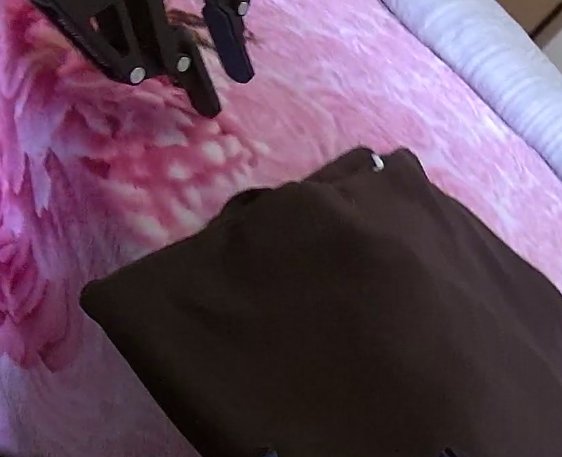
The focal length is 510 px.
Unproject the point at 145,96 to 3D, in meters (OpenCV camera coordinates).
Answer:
(-0.076, -0.075, 0.268)

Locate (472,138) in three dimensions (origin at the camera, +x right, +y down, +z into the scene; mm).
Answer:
(243, -125, 623)

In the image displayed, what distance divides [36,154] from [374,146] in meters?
0.247

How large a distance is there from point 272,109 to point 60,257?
167mm

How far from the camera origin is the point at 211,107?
0.929ft

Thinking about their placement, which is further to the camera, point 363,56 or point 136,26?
point 363,56

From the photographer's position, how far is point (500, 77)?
870mm

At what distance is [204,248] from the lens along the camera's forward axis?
8.49 inches

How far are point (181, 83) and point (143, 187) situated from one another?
65mm

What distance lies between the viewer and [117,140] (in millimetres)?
250

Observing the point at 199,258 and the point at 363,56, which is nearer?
the point at 199,258

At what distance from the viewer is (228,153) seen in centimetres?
27.8

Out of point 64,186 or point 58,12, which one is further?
point 64,186

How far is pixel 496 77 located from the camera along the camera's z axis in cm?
86.9

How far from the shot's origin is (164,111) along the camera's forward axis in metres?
0.270

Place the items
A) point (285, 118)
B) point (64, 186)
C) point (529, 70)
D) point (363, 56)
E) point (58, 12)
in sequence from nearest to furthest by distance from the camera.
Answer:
point (58, 12) → point (64, 186) → point (285, 118) → point (363, 56) → point (529, 70)

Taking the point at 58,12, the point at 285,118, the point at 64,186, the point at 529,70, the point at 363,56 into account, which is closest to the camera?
the point at 58,12

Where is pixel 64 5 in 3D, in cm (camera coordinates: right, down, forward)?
(-9.2, -9.7, 18.5)

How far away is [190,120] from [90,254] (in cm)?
9.0

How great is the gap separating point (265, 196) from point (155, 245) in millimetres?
58

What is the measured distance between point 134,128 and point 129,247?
0.229 ft

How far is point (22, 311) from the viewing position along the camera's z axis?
307 mm

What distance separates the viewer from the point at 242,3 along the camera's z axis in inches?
10.02
